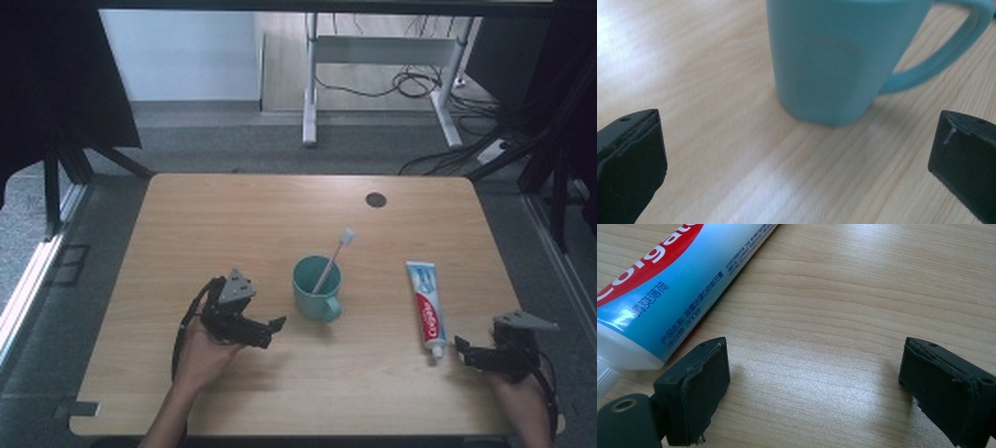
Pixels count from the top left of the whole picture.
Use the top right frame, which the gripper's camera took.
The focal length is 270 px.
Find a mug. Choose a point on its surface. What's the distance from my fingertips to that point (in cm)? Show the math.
Where the fingertips would meet: pixel (804, 127), depth ~ 11.2 cm
Mug: pixel (846, 42), depth ~ 12.6 cm
Ahead = object depth - fingertip depth = 12.6 - 11.2 = 1.4 cm
Right of the fingertips ~ 2.1 cm
Down from the fingertips ~ -4.0 cm
Straight-line distance = sqrt(ahead**2 + right**2 + down**2) = sqrt(1.4**2 + 2.1**2 + (-4.0)**2) = 4.7 cm
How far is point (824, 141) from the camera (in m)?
0.182
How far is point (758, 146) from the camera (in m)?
0.178
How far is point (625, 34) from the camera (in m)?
0.246
